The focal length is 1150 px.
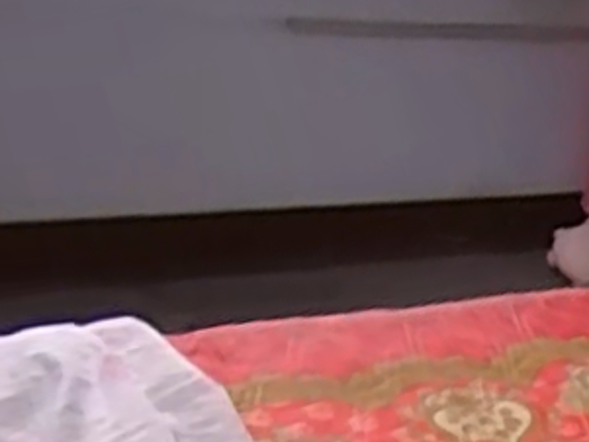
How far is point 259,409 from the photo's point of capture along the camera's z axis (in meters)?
1.106

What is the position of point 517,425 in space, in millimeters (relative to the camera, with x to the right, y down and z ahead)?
(223, 205, 1136)

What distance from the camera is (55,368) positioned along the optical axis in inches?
42.19

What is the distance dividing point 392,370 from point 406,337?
0.328 ft

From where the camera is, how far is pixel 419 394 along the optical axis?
3.903 ft

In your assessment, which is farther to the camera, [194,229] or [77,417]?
[194,229]

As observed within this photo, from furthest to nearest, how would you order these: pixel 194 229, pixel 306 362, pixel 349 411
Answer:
pixel 194 229
pixel 306 362
pixel 349 411

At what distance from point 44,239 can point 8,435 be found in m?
1.645

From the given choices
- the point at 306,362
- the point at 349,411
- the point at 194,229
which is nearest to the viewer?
the point at 349,411

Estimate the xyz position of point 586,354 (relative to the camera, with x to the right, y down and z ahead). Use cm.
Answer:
(34.5, 15.9, 133.9)

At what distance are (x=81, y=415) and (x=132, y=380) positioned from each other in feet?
0.252

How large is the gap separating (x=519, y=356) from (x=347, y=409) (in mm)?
279

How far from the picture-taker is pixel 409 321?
1.404 m

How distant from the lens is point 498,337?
1.416m

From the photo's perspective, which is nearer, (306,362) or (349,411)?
(349,411)

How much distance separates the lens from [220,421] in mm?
994

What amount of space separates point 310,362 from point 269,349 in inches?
1.89

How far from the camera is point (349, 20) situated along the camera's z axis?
2.904 meters

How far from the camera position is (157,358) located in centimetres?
114.9

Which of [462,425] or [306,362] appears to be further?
[306,362]

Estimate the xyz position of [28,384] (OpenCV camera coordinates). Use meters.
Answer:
(-0.232, 0.144, 1.047)

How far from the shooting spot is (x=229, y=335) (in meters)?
1.286

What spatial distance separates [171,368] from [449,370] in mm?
329
